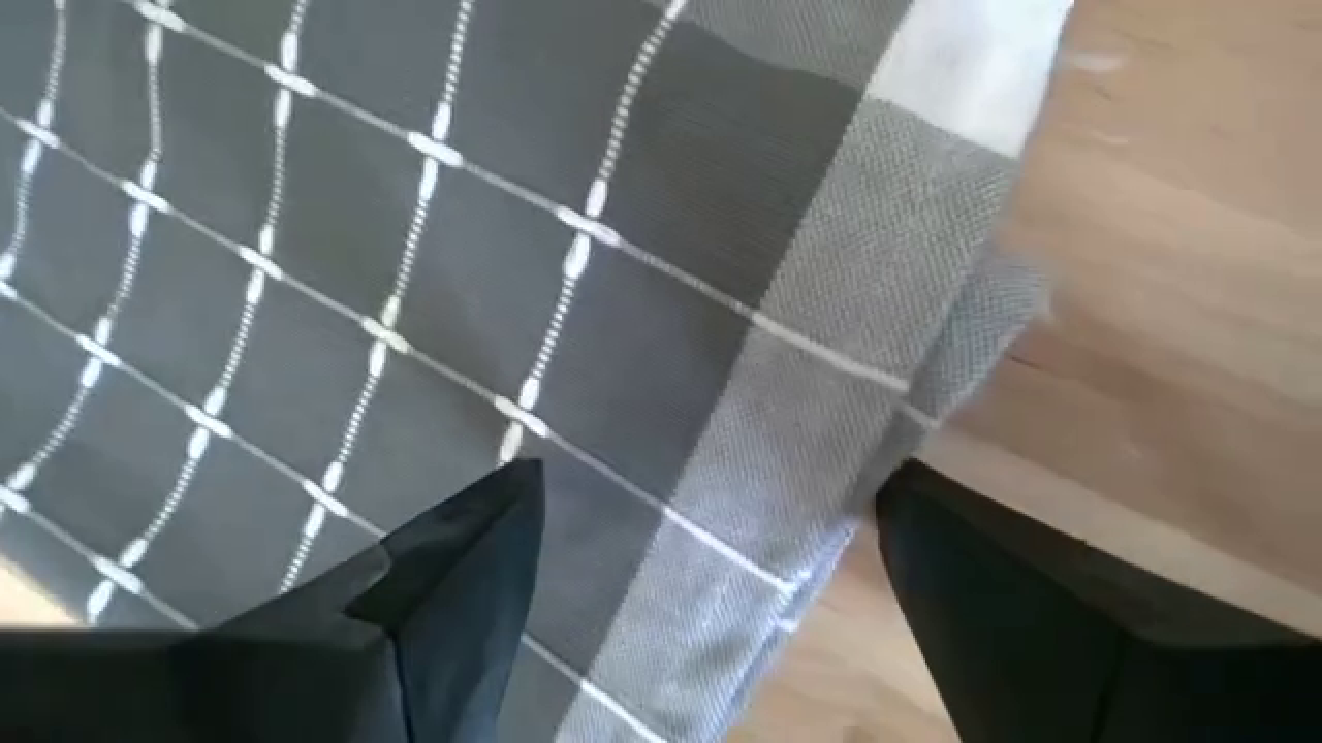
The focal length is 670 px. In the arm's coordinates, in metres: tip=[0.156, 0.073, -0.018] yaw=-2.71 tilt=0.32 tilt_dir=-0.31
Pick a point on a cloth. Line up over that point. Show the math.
Cloth: pixel (434, 236)
Going straight down, the gripper lands at: (721, 487)
Gap right in the image ≈ -0.051 m
Gap up in the image ≈ 0.040 m
Image right, in the arm's axes = (cos(yaw), sin(yaw)) = (cos(-2.71), sin(-2.71)) = (-0.908, -0.418)
Image up, in the arm's axes = (-sin(yaw), cos(yaw)) = (0.418, -0.908)
Move = gap right × image right + gap up × image up = -0.051 × (-0.908, -0.418) + 0.040 × (0.418, -0.908) = (0.063, -0.015) m
New position = tip + move = (0.156, 0.073) + (0.063, -0.015) = (0.219, 0.058) m
Length of the move = √(0.063² + (-0.015)²) = 0.065 m
Already lined up (within 0.02 m)? 0.065 ≥ 0.02, so no
